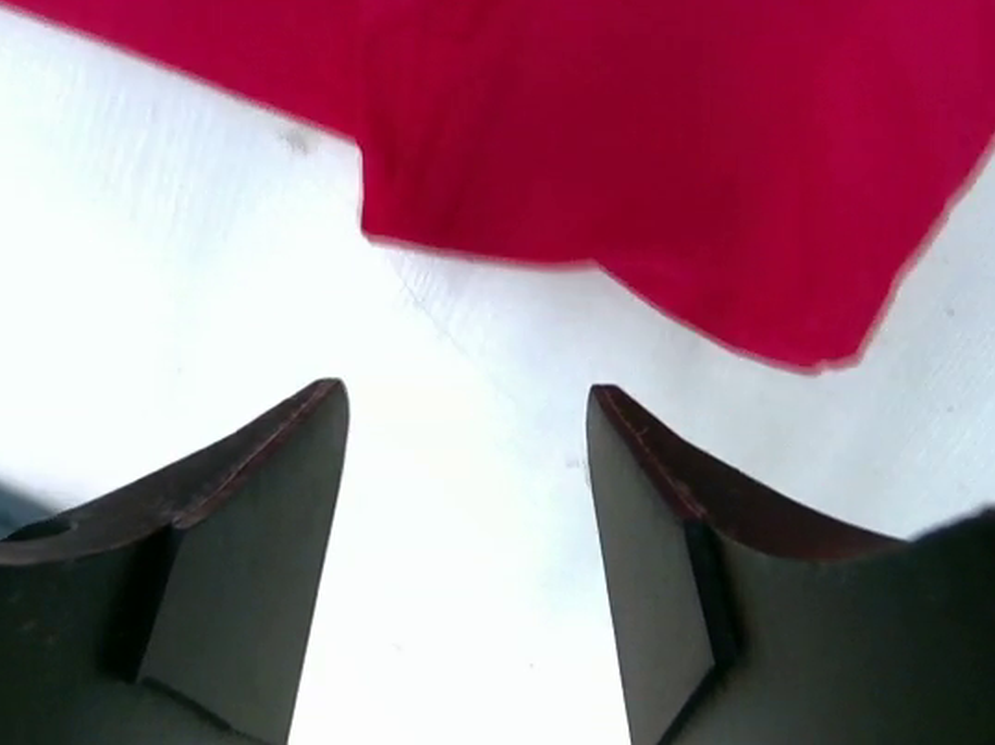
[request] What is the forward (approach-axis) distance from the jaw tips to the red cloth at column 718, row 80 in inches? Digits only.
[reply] 4.7
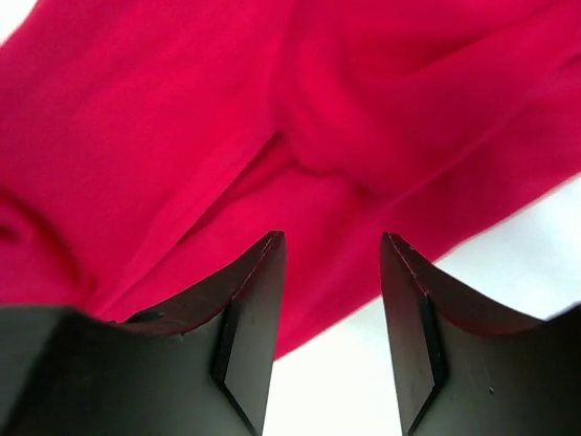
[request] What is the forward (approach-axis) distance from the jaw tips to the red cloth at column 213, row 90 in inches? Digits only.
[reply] 2.7
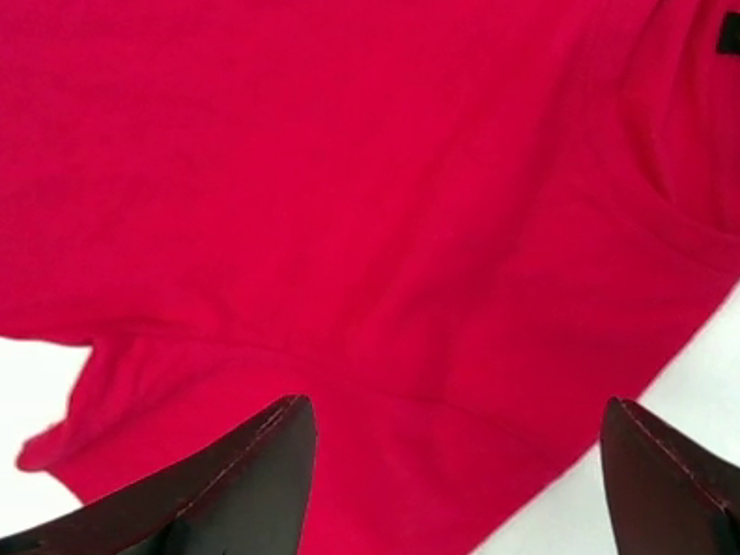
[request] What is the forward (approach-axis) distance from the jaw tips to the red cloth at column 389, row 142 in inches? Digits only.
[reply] 6.5
